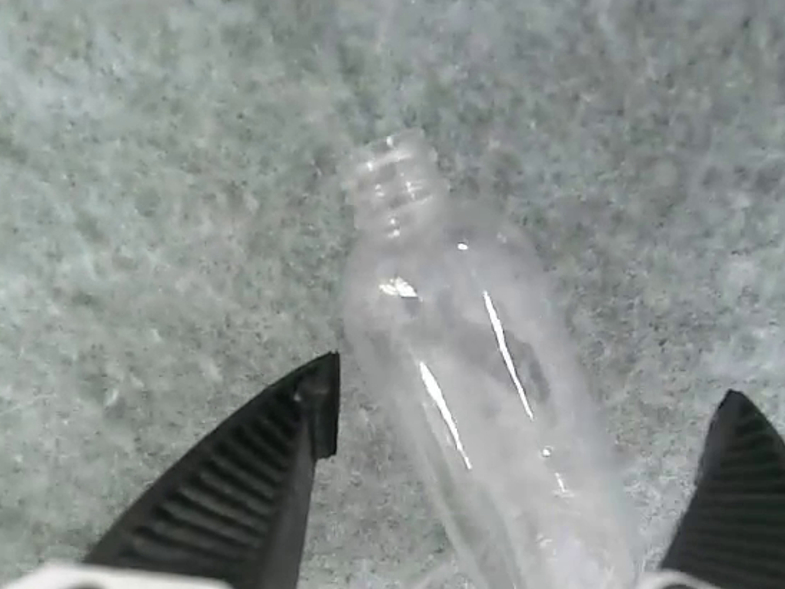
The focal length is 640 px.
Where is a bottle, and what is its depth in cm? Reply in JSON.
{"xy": [454, 331], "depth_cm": 15.2}
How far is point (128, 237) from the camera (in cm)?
15.1
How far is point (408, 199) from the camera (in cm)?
15.0
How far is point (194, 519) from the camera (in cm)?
8.8
